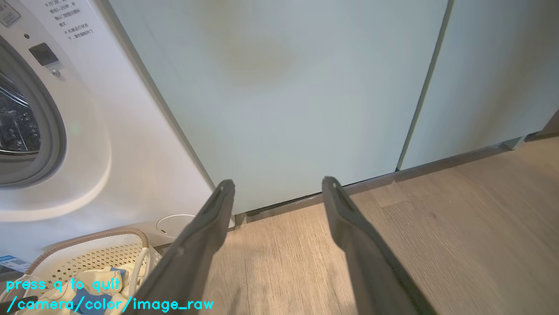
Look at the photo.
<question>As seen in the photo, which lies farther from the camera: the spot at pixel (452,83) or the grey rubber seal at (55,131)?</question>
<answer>the spot at pixel (452,83)</answer>
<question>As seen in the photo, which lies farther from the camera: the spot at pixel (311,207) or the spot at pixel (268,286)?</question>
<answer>the spot at pixel (311,207)</answer>
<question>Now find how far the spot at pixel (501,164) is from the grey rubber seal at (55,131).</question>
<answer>103 cm</answer>
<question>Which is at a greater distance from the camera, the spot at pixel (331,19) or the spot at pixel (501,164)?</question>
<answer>the spot at pixel (501,164)</answer>
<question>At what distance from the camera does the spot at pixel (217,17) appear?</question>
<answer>24 cm</answer>
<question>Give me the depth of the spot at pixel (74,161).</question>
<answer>34 cm</answer>
